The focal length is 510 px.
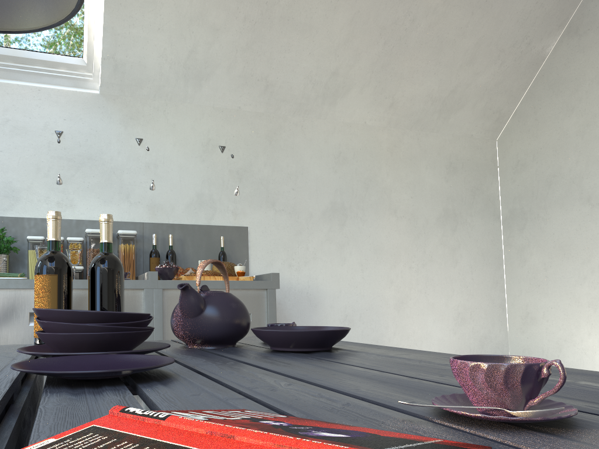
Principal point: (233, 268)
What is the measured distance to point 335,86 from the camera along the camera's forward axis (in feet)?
12.7

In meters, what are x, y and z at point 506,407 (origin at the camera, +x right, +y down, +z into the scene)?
(0.23, 0.12, 0.44)

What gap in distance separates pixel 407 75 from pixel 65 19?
11.3ft

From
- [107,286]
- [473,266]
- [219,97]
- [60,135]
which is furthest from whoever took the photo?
[473,266]

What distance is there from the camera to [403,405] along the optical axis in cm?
52

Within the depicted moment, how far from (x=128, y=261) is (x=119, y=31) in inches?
57.8

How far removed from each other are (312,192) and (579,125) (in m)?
2.07

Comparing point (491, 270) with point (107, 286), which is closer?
point (107, 286)

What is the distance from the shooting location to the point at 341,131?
4.10m

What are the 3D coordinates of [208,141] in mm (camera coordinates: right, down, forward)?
(-193, -923, 3735)

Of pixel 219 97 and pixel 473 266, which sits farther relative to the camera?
pixel 473 266

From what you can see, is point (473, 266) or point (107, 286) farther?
point (473, 266)

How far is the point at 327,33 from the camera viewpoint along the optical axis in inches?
141

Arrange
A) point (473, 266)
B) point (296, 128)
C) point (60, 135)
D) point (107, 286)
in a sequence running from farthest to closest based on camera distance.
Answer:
point (473, 266), point (296, 128), point (60, 135), point (107, 286)

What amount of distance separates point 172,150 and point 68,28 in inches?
40.0

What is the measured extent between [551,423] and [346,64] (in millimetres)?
3749

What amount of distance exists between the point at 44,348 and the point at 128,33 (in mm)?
2794

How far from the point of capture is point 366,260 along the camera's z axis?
4.08 m

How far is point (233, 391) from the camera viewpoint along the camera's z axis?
62cm

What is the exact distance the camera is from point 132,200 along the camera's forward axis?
11.6ft

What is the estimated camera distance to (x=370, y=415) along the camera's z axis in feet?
1.58

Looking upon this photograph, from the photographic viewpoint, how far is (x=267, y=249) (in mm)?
3817

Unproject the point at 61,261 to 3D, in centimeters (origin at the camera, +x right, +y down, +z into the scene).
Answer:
(-43, -2, 126)
